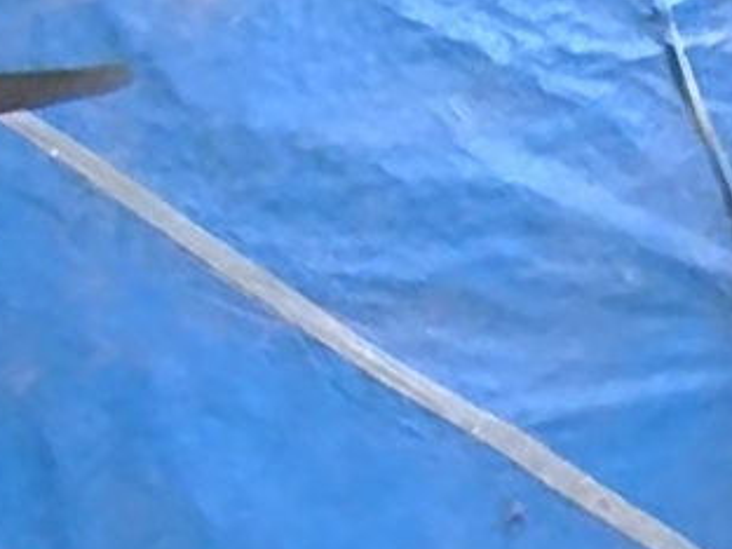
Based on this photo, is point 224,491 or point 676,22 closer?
point 224,491

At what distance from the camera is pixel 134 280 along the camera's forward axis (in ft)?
3.73

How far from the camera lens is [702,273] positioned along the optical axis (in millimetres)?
1226

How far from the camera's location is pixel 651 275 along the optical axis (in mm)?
1216

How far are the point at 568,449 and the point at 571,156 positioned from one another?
286 millimetres

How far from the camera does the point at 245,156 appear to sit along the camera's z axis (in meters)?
1.21

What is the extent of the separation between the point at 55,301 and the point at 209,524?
0.22 meters

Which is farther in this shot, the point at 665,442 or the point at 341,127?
the point at 341,127

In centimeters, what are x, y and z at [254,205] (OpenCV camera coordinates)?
(-9.1, -5.7, 117.9)

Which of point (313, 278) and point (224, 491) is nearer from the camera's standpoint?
point (224, 491)

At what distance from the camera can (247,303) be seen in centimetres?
114.1

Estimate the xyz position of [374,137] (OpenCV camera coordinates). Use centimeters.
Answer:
(0.5, -11.7, 125.1)

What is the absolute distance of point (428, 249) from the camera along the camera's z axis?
1.19m

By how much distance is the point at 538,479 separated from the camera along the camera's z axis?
1.07 meters

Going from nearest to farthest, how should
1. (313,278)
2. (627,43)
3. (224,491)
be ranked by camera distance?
1. (224,491)
2. (313,278)
3. (627,43)

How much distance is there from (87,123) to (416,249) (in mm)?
299

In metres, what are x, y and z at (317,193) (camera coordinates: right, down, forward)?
(-0.041, -0.066, 1.197)

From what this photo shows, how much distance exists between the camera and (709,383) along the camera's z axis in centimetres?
116.8

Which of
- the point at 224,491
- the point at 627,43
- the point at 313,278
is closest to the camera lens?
the point at 224,491

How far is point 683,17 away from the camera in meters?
1.38

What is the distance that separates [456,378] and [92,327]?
0.931ft

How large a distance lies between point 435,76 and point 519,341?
28.6cm

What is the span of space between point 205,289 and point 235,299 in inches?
1.00
